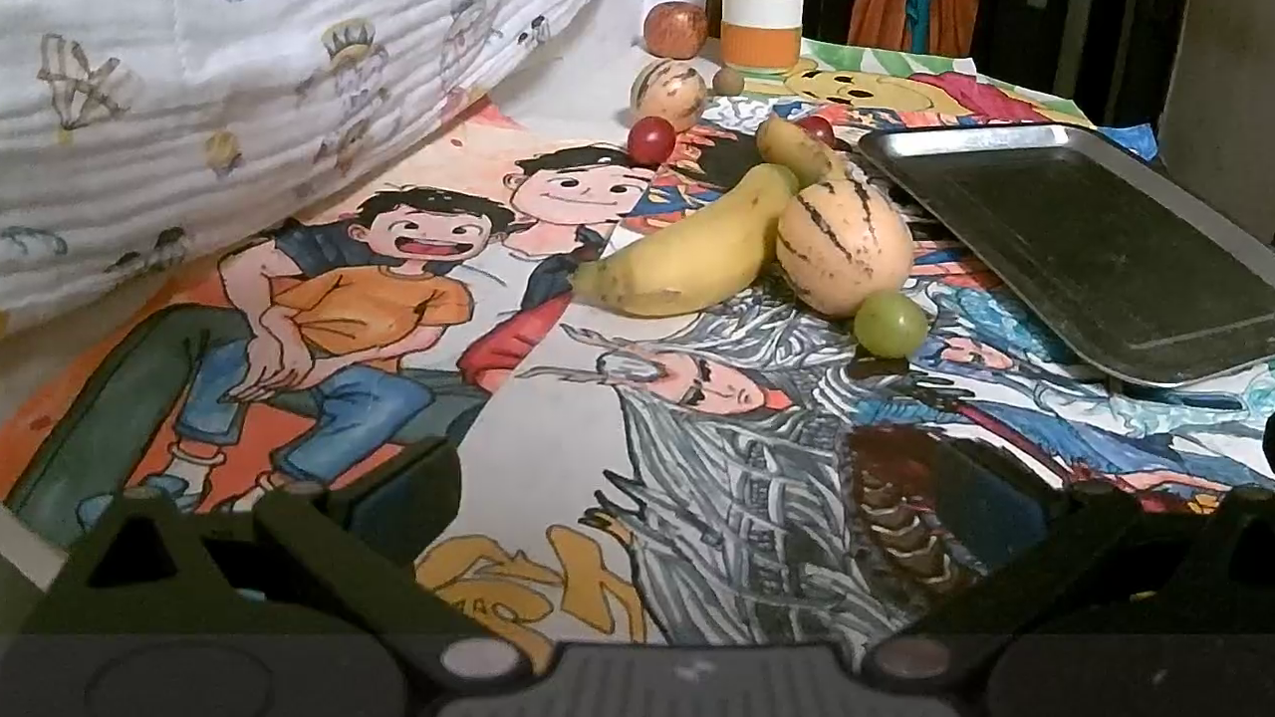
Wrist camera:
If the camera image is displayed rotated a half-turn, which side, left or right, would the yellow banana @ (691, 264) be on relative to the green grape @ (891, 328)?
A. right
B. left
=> A.
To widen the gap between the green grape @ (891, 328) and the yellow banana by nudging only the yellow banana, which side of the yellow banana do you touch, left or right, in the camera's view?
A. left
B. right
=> B.
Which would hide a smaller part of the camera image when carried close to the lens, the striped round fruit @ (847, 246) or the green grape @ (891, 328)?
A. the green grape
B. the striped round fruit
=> A.
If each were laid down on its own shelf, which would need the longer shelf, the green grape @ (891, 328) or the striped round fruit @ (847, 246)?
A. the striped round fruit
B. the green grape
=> A.
